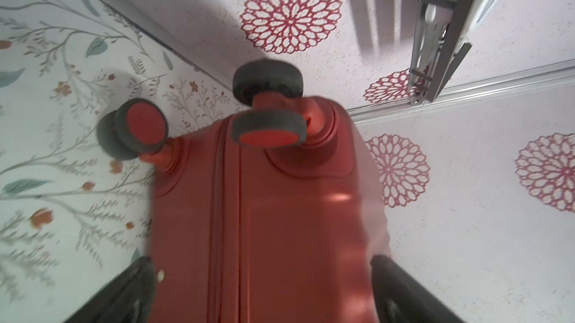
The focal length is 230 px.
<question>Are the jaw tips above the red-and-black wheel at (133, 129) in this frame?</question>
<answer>nope</answer>
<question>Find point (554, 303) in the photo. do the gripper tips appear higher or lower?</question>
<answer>higher</answer>
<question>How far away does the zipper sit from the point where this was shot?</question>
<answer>0.180m</answer>
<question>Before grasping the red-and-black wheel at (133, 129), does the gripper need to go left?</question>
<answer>yep</answer>
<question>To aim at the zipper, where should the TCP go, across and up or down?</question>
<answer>left by 0.044m / down by 0.112m</answer>
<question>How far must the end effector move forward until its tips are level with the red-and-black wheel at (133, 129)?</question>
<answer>0.136m</answer>
